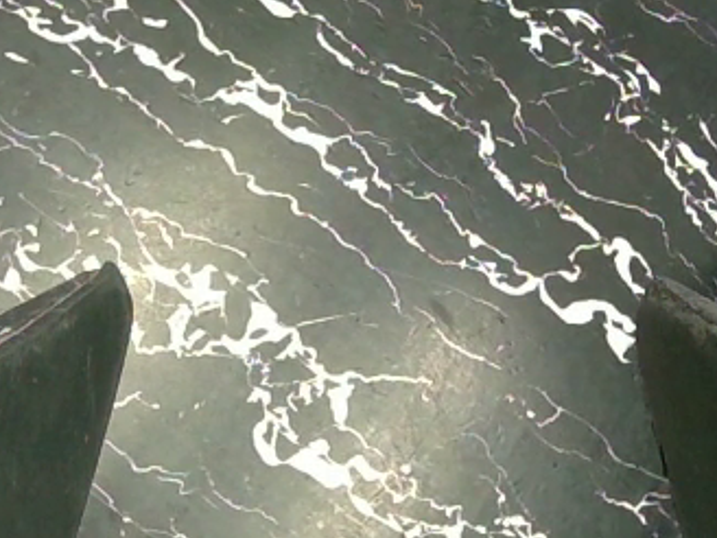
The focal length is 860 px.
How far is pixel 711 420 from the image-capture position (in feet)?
0.374

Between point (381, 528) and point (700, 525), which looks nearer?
point (700, 525)

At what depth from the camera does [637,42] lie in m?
0.523

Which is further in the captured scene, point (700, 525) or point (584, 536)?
point (584, 536)

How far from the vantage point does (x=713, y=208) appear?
1.673ft

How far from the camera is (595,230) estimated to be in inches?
18.89

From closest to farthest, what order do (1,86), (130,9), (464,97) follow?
(1,86) < (130,9) < (464,97)

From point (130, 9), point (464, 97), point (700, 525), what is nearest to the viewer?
point (700, 525)

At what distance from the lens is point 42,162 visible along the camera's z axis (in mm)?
397

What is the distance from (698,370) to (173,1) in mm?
379

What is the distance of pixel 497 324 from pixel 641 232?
0.367 feet

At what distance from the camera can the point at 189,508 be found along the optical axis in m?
0.382

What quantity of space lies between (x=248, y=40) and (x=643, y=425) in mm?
292

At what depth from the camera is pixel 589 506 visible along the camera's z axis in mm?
439

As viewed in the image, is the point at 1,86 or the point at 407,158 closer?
the point at 1,86

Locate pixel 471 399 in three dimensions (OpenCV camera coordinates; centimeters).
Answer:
(5.6, 6.4, 43.3)

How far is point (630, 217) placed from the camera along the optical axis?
0.489m

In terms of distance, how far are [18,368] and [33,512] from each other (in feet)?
0.066

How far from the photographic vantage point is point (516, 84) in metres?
0.488

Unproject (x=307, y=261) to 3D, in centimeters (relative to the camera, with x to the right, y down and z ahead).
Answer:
(-2.5, -0.4, 42.5)

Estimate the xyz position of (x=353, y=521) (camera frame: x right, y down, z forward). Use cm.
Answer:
(-0.2, 11.4, 40.2)

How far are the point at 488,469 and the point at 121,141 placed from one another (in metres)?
0.238

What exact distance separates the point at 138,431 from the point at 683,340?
301 millimetres
